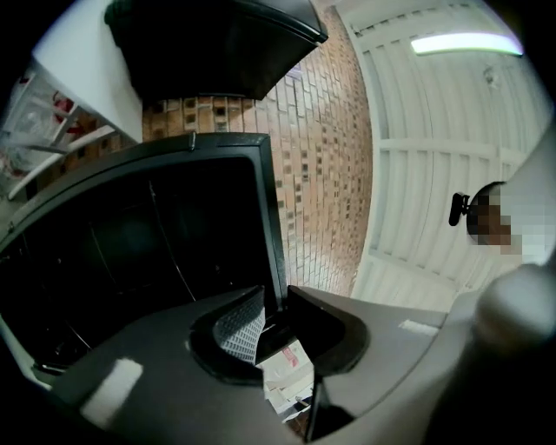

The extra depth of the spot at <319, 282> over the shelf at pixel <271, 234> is 0.87 m.
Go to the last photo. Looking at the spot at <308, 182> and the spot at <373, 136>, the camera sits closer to the spot at <308, 182>.
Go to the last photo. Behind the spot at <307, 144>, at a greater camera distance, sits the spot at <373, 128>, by 0.37 m.
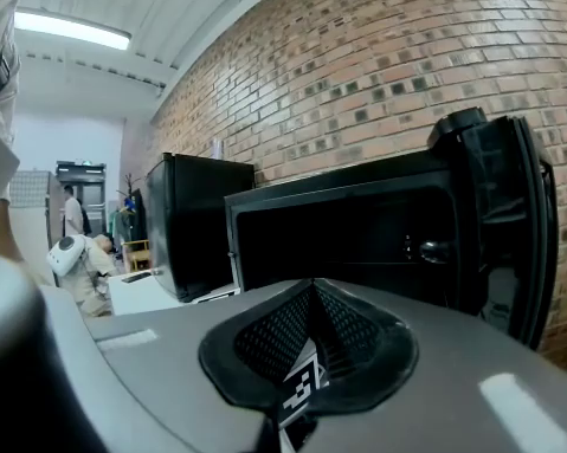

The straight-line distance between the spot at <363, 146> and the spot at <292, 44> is 0.64 m.
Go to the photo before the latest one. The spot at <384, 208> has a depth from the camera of 1.52 m.
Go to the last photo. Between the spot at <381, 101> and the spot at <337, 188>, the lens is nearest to the spot at <337, 188>.
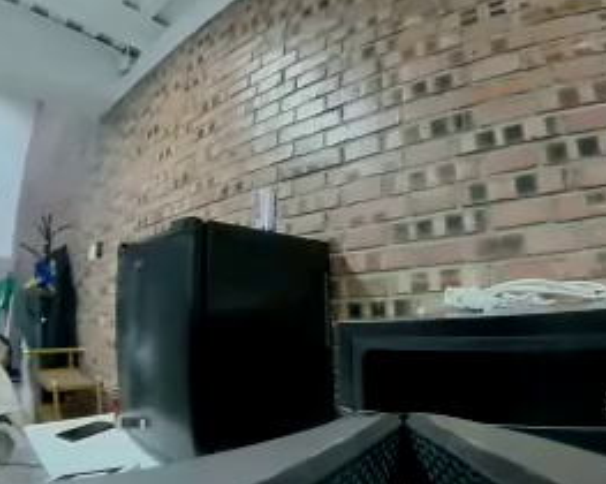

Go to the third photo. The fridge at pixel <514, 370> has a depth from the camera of 0.32 m.
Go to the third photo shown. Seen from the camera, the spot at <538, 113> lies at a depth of 0.60 m.
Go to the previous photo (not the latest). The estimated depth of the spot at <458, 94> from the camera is 0.27 m.
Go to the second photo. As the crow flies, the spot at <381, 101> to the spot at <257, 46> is 0.83 m.
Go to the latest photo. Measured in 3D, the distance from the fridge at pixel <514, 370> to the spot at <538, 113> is 0.57 m.
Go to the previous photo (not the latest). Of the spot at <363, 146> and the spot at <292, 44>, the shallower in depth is the spot at <363, 146>.
